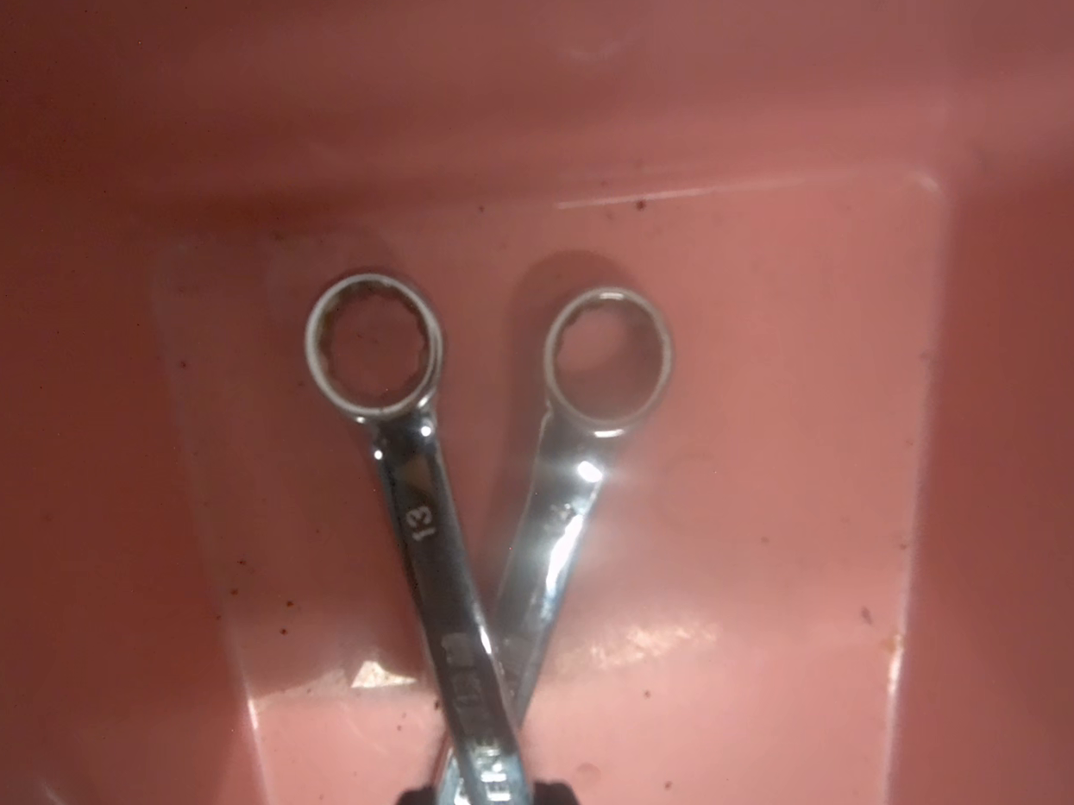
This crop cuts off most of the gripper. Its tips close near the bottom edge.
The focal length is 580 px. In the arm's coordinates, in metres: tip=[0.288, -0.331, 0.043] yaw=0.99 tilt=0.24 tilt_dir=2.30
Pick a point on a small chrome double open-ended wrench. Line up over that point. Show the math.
Small chrome double open-ended wrench: at (481, 691)
Going straight down, the gripper lands at: (488, 727)
Offset right in the image ≈ -0.001 m
Offset up in the image ≈ 0.007 m
Image right, in the arm's axes = (cos(yaw), sin(yaw)) = (cos(0.99), sin(0.99)) = (0.549, 0.836)
Image up, in the arm's axes = (-sin(yaw), cos(yaw)) = (-0.836, 0.549)
Move = offset right · image right + offset up · image up = -0.001 · (0.549, 0.836) + 0.007 · (-0.836, 0.549) = (-0.006, 0.003) m
New position = tip + move = (0.288, -0.331) + (-0.006, 0.003) = (0.282, -0.328) m
Length of the move = √((-0.006)² + 0.003²) = 0.007 m
Lined up already (within 0.02 m)? 0.007 < 0.02, so yes
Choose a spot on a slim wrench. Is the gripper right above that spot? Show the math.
Slim wrench: at (580, 440)
Going straight down, the gripper lands at: (488, 727)
Offset right in the image ≈ 0.017 m
Offset up in the image ≈ 0.051 m
Image right, in the arm's axes = (cos(yaw), sin(yaw)) = (cos(0.99), sin(0.99)) = (0.549, 0.836)
Image up, in the arm's axes = (-sin(yaw), cos(yaw)) = (-0.836, 0.549)
Move = offset right · image right + offset up · image up = 0.017 · (0.549, 0.836) + 0.051 · (-0.836, 0.549) = (-0.033, 0.042) m
New position = tip + move = (0.288, -0.331) + (-0.033, 0.042) = (0.255, -0.289) m
Length of the move = √((-0.033)² + 0.042²) = 0.053 m
Lined up (within 0.02 m)? 0.053 ≥ 0.02, so no
